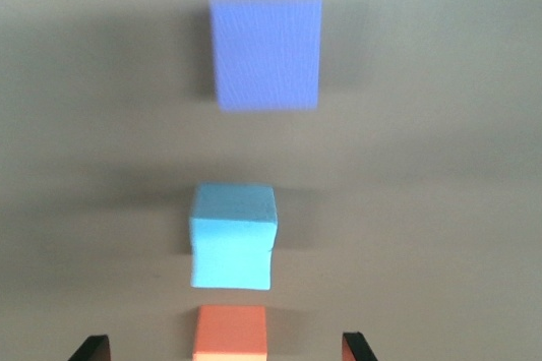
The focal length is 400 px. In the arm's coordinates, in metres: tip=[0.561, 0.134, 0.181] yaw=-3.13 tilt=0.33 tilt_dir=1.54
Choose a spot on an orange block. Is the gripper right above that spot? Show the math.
Orange block: pixel (231, 348)
Going straight down, the gripper lands at: (240, 174)
Offset right in the image ≈ -0.009 m
Offset up in the image ≈ -0.147 m
Image right, in the arm's axes = (cos(yaw), sin(yaw)) = (cos(-3.13), sin(-3.13)) = (-1.000, -0.012)
Image up, in the arm's axes = (-sin(yaw), cos(yaw)) = (0.012, -1.000)
Move = offset right * image right + offset up * image up = -0.009 * (-1.000, -0.012) + (-0.147) * (0.012, -1.000) = (0.007, 0.147) m
New position = tip + move = (0.561, 0.134) + (0.007, 0.147) = (0.568, 0.281) m
Length of the move = sqrt(0.007^2 + 0.147^2) = 0.147 m
Lined up (within 0.02 m)? 0.147 >= 0.02, so no
